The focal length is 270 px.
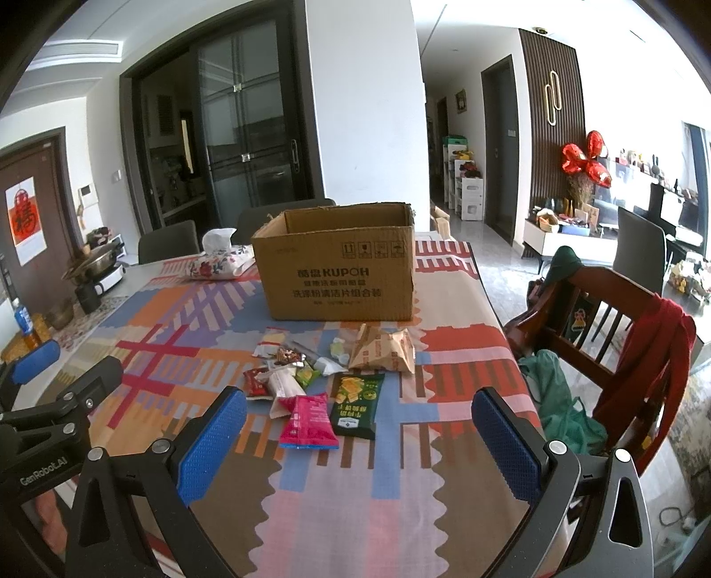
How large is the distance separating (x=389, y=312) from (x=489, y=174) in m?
3.428

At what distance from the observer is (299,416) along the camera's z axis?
24.4cm

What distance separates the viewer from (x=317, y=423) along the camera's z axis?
24.6cm

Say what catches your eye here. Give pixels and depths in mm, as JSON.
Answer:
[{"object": "tan bag", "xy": [385, 354], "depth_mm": 319}, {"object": "pink pack", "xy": [309, 420], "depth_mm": 244}, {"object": "worktop", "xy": [338, 503], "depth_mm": 196}, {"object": "open box", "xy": [340, 267], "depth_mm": 371}, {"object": "green pack", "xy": [356, 405], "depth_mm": 277}, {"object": "tissue pouch", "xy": [218, 262], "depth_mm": 593}]

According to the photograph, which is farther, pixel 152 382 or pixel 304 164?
pixel 304 164

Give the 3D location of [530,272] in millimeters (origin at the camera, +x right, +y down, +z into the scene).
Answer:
(1479, -292, 2027)

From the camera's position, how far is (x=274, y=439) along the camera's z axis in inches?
10.08

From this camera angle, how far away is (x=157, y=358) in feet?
1.238

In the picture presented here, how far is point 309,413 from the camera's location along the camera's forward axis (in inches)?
9.79

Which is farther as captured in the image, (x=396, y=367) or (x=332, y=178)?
(x=332, y=178)

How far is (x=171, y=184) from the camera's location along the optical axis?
7.736ft

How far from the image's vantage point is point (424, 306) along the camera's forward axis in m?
0.441

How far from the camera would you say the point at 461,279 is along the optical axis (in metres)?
0.511

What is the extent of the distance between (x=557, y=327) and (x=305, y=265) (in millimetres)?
517

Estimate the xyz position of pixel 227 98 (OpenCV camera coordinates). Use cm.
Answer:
(-83.4, -131.3, 121.2)

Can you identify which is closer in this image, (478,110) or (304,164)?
(304,164)

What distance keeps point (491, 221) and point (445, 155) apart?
4.272ft

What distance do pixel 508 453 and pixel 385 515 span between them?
0.173m
